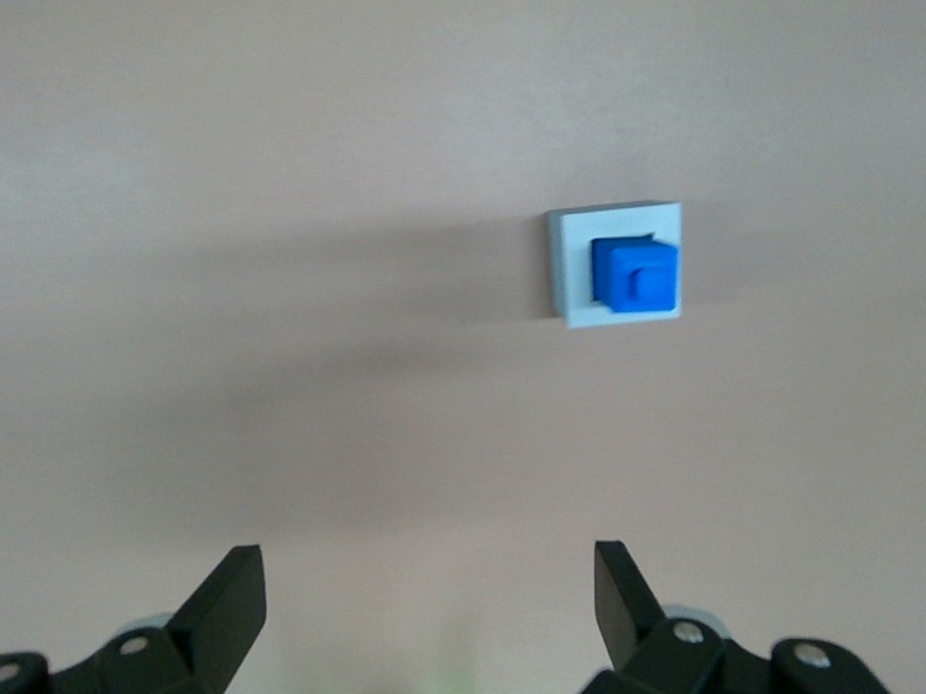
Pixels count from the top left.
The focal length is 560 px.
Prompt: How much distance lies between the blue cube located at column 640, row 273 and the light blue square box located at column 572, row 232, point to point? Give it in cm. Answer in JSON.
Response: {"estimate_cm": 7.5}

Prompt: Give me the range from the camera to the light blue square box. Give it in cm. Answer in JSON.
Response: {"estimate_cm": 42.9}

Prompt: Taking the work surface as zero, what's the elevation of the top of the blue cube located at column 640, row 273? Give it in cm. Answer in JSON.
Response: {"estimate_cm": 13.6}

